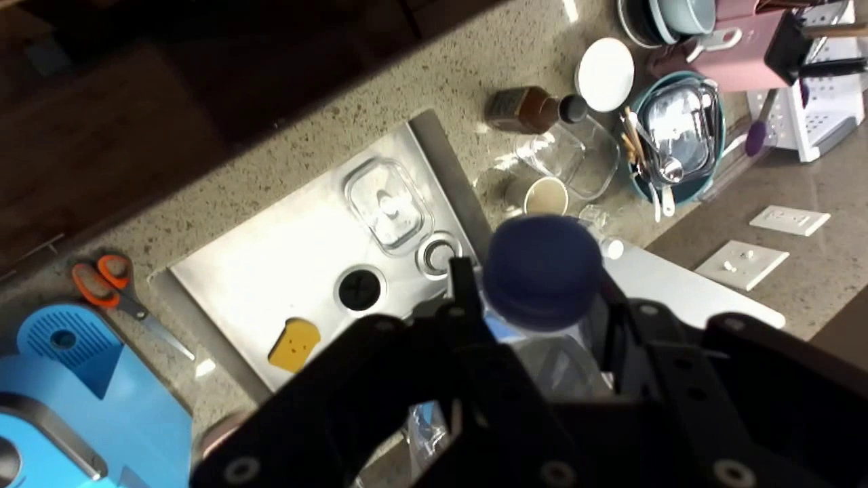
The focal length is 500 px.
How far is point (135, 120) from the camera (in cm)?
138.7
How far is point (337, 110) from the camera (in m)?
0.791
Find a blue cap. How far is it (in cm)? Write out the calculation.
Pixel: (544, 265)
Edge pixels: (483, 273), (602, 273)
Size in pixels = 602 - 483 = 119 px
True size ~ 3.4 cm
Depth = focal length * true size / size in pixels = 500 * 3.4 / 119 = 14.3 cm
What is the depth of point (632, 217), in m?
1.098
